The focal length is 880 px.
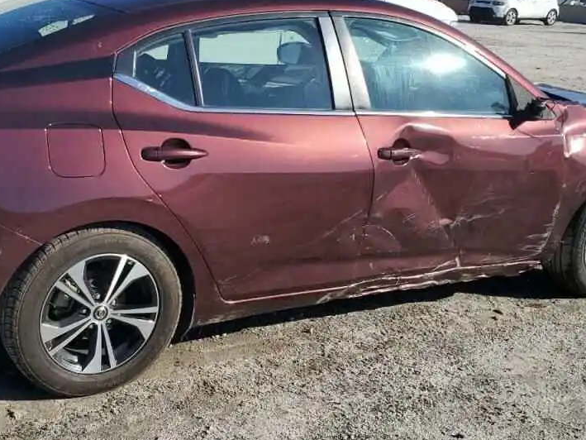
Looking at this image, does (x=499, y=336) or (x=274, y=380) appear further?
(x=499, y=336)

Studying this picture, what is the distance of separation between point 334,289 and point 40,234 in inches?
59.1

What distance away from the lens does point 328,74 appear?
407 cm

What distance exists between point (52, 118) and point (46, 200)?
0.32 meters

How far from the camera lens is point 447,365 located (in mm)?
4206

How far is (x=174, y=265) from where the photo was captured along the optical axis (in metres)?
3.71

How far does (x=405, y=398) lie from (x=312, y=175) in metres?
1.03

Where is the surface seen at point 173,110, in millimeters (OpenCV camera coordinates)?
(-486, -448, 3578)

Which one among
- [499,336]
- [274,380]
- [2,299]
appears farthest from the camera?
[499,336]

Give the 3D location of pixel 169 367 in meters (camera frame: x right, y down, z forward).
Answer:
(-0.56, 0.67, 3.96)

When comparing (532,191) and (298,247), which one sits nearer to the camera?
(298,247)

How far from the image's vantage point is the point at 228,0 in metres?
3.90

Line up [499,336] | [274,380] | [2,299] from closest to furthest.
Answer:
[2,299]
[274,380]
[499,336]

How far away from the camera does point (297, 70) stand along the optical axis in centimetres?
408

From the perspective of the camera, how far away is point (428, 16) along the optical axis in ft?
14.5

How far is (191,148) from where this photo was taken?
11.7 feet

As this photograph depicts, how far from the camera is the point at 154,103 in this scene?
11.6 feet

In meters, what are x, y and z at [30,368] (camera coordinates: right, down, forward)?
(-1.03, 0.58, 3.39)

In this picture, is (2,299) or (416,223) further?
(416,223)

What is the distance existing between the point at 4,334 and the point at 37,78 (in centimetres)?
100

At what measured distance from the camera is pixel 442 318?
4772 mm

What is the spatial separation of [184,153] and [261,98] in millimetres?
529

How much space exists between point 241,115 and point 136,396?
1266mm
